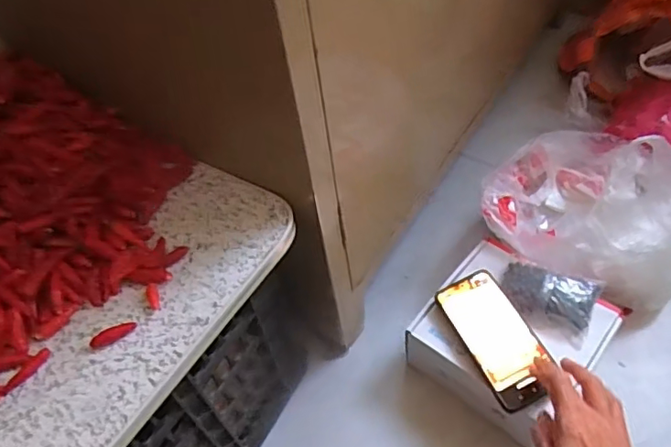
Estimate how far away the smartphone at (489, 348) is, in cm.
64.6
